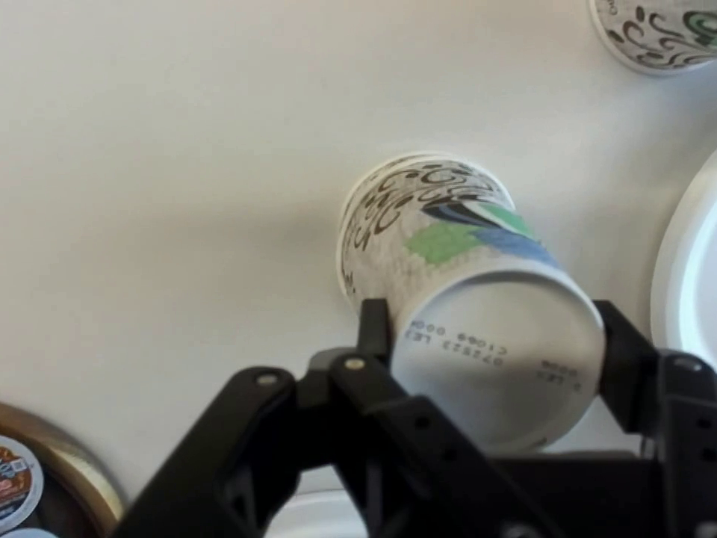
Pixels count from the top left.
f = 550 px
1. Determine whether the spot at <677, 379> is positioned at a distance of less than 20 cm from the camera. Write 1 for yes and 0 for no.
1
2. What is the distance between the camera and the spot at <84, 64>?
approximately 25 cm
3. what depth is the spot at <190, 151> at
approximately 27 cm
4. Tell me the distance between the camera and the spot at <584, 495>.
approximately 9 cm
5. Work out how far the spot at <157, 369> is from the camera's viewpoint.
approximately 30 cm
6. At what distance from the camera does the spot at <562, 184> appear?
approximately 28 cm
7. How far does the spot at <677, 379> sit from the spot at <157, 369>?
approximately 26 cm
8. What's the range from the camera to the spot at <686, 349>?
approximately 29 cm
